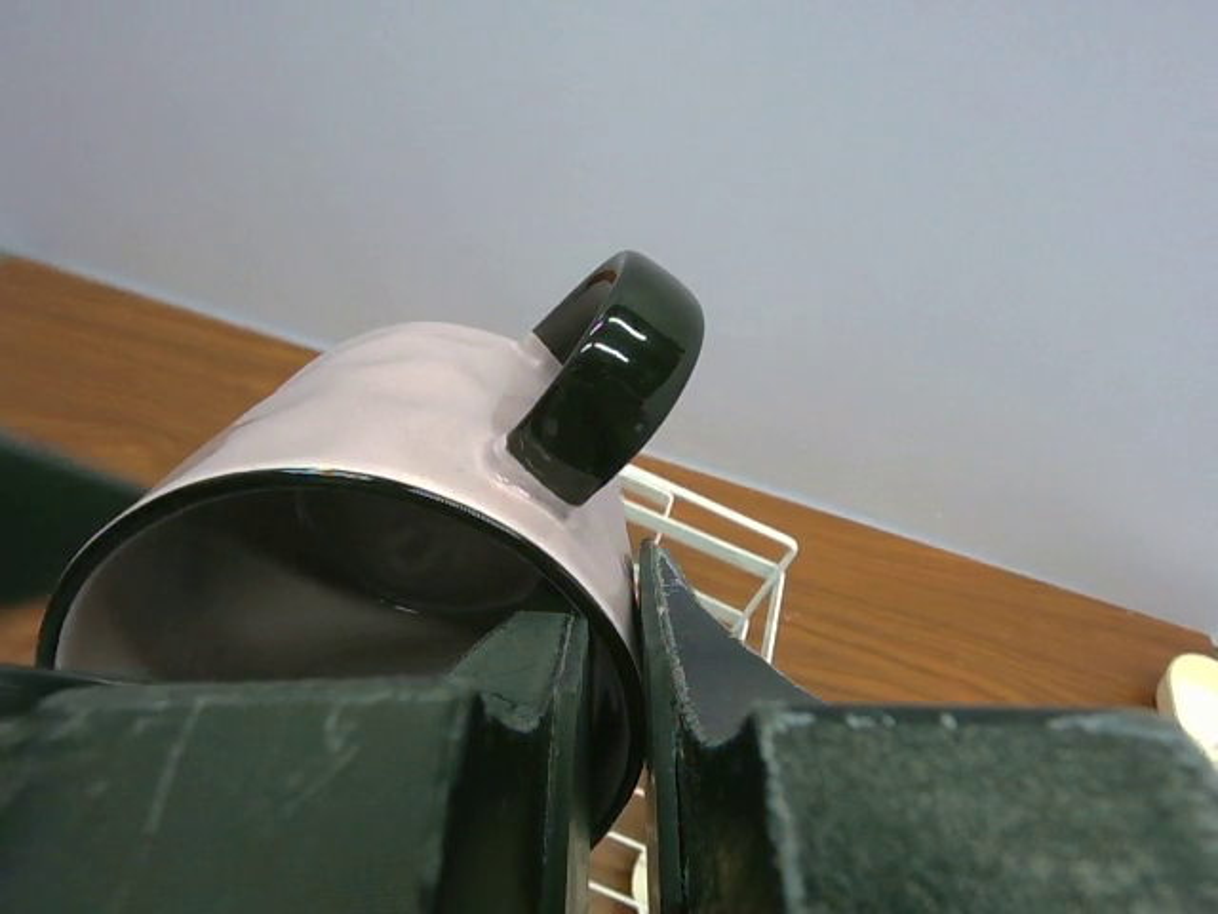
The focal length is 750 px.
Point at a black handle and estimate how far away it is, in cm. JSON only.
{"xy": [623, 334], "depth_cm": 9.7}
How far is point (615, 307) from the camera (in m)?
0.10
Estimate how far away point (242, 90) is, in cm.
49.0
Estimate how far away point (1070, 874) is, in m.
0.03
